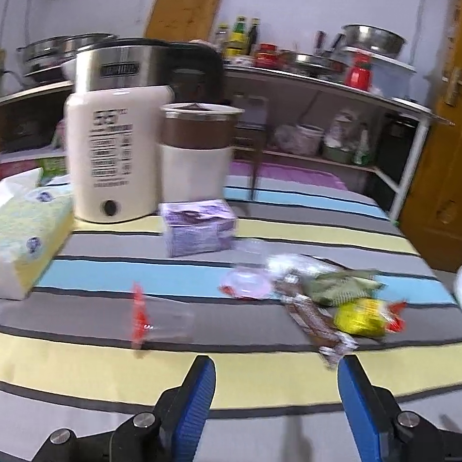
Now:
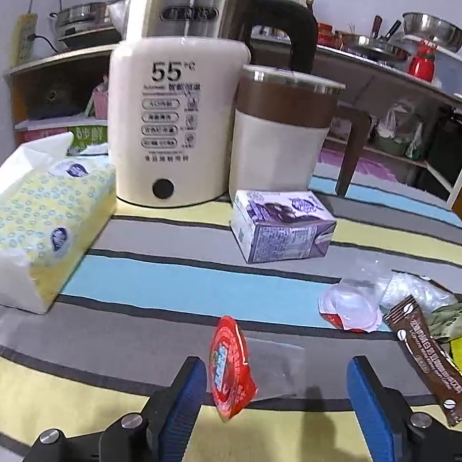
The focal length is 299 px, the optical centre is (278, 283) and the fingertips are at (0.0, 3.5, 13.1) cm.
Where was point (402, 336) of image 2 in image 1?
[286, 300]
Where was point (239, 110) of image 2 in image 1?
[159, 142]
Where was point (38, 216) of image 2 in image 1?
[18, 230]
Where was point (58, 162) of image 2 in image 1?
[30, 191]
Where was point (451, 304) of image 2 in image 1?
[335, 273]
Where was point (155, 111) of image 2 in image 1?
[99, 149]
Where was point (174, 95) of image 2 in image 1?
[112, 135]
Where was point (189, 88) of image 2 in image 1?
[123, 129]
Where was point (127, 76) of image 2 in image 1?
[77, 123]
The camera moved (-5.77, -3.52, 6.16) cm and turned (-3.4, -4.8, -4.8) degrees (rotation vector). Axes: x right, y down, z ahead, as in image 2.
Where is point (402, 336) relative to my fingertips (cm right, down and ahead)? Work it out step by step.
Match in image 1: (286, 300)
Lens distortion: too large to triangulate
Depth by eye ≈ 19.1 cm
Right of the camera ≈ 8.5 cm
Down from the camera ≈ 3.6 cm
From the fingertips = (right, down, depth) − fingertips = (8.5, 3.6, 19.1) − (0.0, 3.5, 13.1) = (8.5, 0.1, 6.0) cm
Would closing now pinch that exact spot? no
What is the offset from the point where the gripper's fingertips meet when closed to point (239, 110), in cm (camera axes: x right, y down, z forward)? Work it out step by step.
Match in image 1: (159, 142)
Lens distortion: too large to triangulate
Depth by eye ≈ 21.6 cm
Right of the camera ≈ -3.3 cm
Down from the camera ≈ -14.4 cm
From the fingertips = (right, down, depth) − fingertips = (-3.3, -14.4, 21.6) − (0.0, 3.5, 13.1) = (-3.3, -17.9, 8.5) cm
Would closing now pinch that exact spot? no
